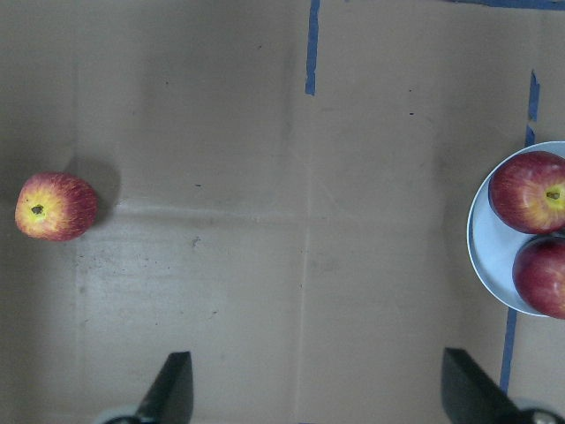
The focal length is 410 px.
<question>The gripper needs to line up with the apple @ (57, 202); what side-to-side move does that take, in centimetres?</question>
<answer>Left: 23.0 cm.</answer>
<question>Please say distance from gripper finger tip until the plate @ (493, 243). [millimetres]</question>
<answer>346 mm.</answer>
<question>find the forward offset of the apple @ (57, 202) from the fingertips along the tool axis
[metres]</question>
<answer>0.233 m.</answer>
